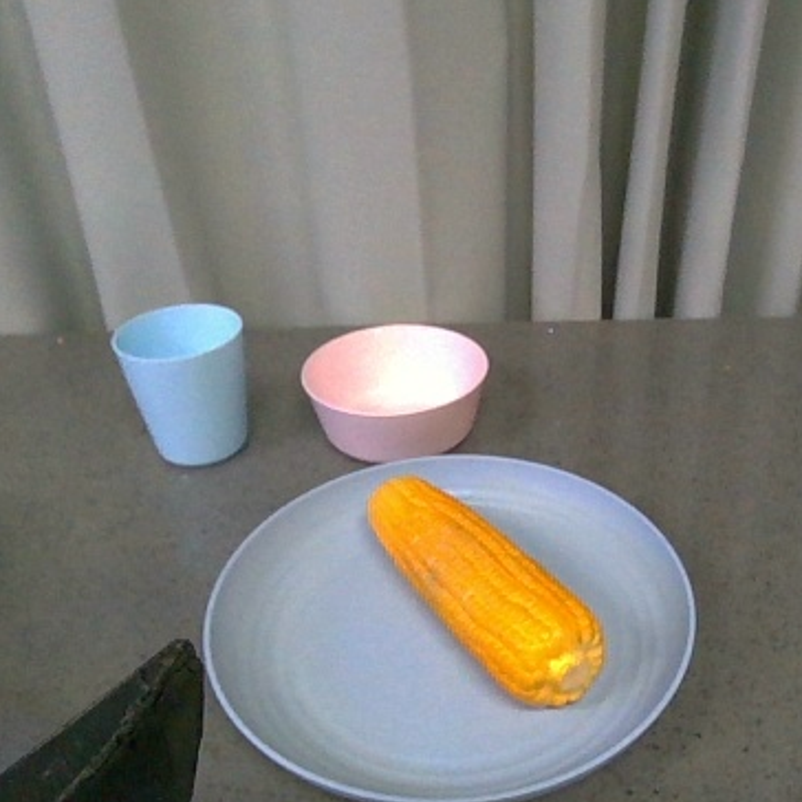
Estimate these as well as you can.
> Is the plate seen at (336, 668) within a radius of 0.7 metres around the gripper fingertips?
Yes
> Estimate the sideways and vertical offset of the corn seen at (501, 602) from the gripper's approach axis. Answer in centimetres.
Left 0.4 centimetres and down 17.2 centimetres
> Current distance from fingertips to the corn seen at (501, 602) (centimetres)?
roughly 28.2 centimetres
